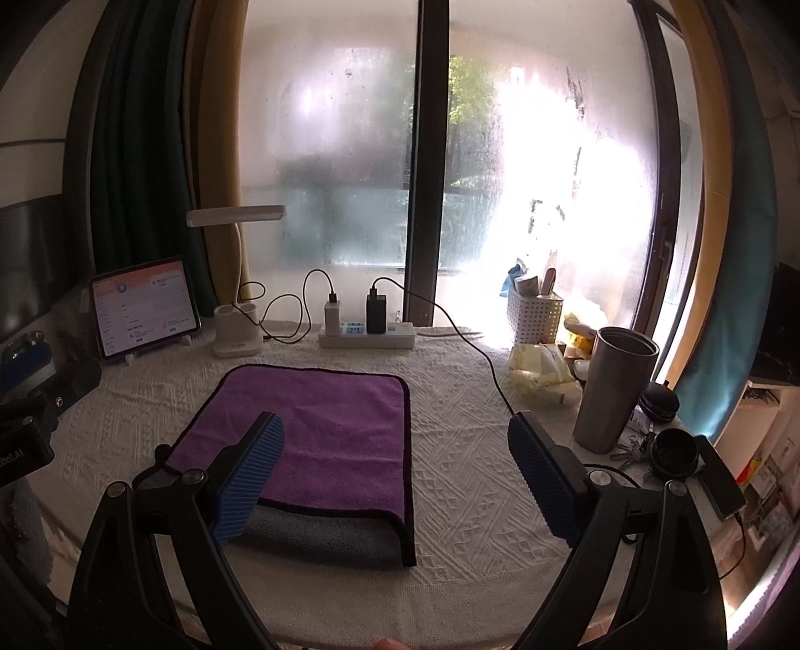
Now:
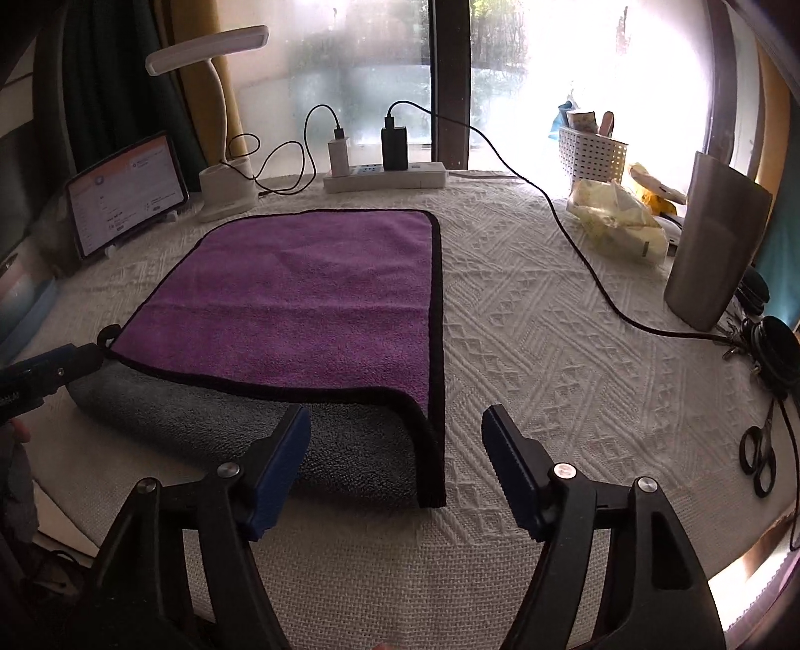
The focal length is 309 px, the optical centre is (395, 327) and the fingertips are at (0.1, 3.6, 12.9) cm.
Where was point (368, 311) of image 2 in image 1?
[365, 462]
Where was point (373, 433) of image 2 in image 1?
[374, 532]
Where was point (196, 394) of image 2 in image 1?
[262, 510]
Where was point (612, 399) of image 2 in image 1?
[516, 509]
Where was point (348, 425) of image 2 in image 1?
[360, 528]
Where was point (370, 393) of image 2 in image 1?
[372, 512]
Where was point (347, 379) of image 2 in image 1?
[357, 504]
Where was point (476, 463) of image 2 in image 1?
[431, 546]
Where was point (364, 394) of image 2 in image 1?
[368, 512]
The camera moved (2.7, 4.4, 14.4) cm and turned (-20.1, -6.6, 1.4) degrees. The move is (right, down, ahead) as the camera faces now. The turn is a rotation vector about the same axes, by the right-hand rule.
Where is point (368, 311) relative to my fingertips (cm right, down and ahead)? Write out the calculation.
In image 1: (365, 462)
Lens distortion: too large to triangulate
Estimated depth ≈ 22.0 cm
Right of the camera = (x - centre x) × depth / focal length = (368 - 395) × 22.0 / 309 = -1.9 cm
Down from the camera = (y - centre y) × depth / focal length = (311 - 327) × 22.0 / 309 = -1.1 cm
Offset = (right, down, depth) - fingertips = (-1.9, -1.1, 22.0) - (0.1, 3.6, 12.9) = (-2.0, -4.7, 9.1) cm
Between the fingers? no
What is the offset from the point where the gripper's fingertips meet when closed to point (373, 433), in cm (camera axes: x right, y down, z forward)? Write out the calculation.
In image 1: (374, 532)
Lens distortion: too large to triangulate
Estimated depth ≈ 13.9 cm
Right of the camera ≈ -1.0 cm
Down from the camera ≈ 5.0 cm
Offset = (right, down, depth) - fingertips = (-1.0, 5.0, 13.9) - (0.1, 3.6, 12.9) = (-1.1, 1.4, 1.0) cm
Between the fingers? maybe
